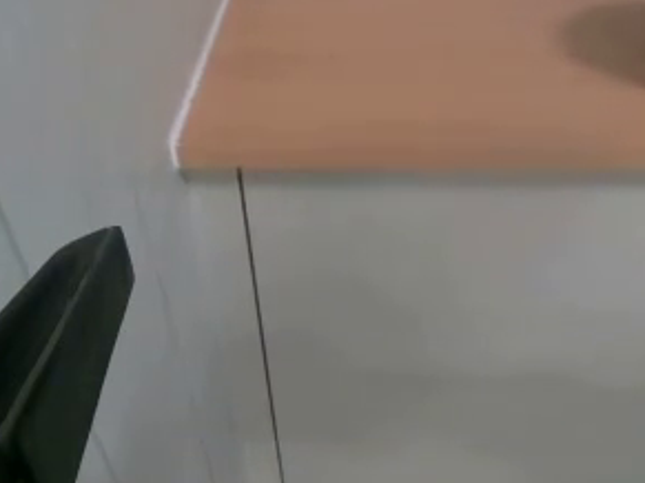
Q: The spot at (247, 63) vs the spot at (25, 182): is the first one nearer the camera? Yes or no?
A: no
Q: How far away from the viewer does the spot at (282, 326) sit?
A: 534 millimetres
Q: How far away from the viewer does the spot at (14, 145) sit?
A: 240 millimetres
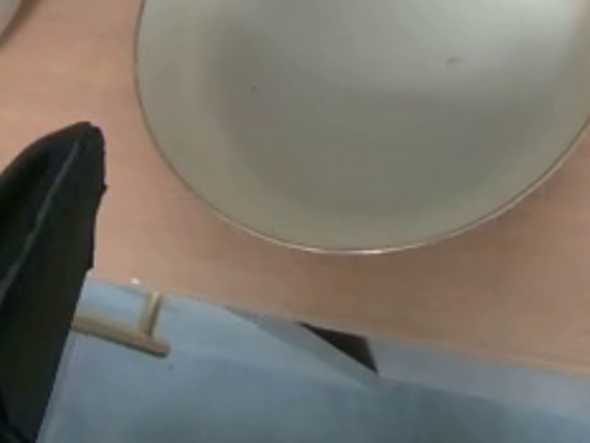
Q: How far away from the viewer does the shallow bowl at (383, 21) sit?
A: 249 millimetres
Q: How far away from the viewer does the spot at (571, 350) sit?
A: 205 millimetres
